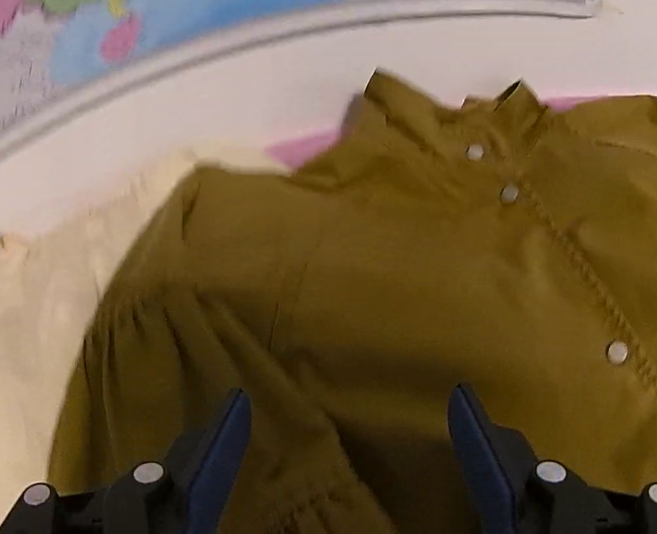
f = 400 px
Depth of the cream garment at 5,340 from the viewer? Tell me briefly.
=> The camera is separated from the cream garment at 5,340 by 223 mm.
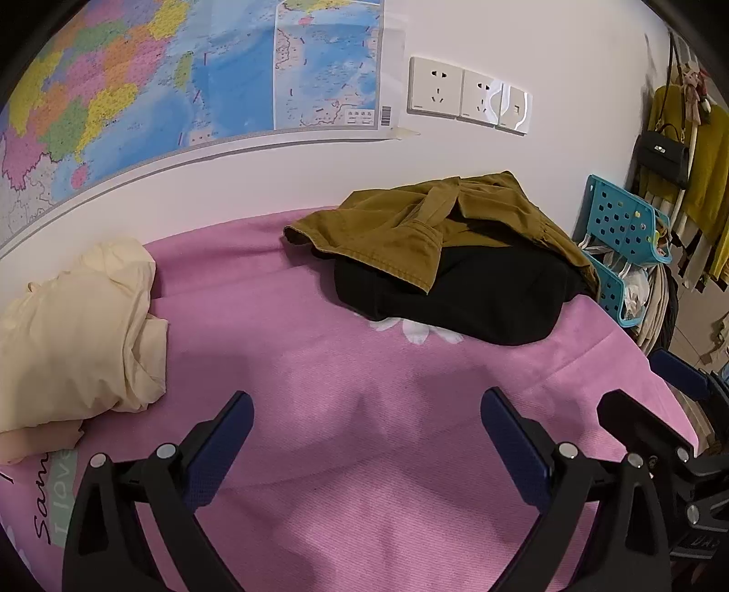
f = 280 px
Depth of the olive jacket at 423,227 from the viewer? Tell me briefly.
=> The camera is separated from the olive jacket at 423,227 by 221 mm.
